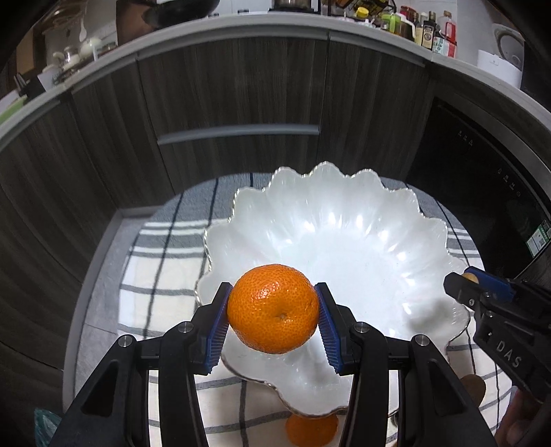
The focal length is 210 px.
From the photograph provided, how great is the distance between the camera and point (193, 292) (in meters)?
0.233

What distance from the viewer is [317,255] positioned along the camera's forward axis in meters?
0.260

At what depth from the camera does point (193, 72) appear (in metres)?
0.475

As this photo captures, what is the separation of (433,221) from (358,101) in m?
0.553

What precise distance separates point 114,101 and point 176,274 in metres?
0.725

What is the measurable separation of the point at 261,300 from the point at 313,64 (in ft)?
2.206

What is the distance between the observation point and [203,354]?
63 millimetres

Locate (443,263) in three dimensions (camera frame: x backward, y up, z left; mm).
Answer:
(-194, -36, -206)

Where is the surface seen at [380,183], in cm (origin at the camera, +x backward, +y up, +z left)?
(-26.1, 6.9, -14.7)

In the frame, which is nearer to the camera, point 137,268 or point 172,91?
point 137,268

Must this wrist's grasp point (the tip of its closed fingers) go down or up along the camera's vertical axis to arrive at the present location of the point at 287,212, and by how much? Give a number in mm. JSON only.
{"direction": "up", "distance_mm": 62}

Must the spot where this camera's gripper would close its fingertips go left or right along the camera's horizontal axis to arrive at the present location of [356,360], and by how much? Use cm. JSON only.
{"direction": "right", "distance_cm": 2.9}

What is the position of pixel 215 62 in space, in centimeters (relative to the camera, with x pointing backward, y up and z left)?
(-45.9, 51.1, 17.4)

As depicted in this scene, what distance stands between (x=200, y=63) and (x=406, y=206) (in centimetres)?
65.5

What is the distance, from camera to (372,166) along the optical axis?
0.769 metres

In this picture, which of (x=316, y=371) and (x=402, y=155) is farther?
(x=402, y=155)

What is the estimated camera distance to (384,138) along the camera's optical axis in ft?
2.183

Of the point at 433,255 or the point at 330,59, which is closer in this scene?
the point at 433,255

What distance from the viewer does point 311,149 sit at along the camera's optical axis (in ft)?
2.355

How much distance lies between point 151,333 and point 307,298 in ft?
0.668

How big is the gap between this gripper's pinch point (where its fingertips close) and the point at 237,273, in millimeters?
91

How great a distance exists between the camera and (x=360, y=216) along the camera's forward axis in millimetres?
276

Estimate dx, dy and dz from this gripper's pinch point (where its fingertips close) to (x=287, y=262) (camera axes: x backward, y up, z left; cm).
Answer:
(-12.0, 0.0, -1.6)

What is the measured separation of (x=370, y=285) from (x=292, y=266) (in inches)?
3.90

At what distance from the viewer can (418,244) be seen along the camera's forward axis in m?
0.231

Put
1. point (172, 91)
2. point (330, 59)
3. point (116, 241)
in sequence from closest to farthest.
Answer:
point (330, 59), point (172, 91), point (116, 241)

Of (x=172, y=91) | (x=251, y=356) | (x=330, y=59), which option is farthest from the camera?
(x=172, y=91)
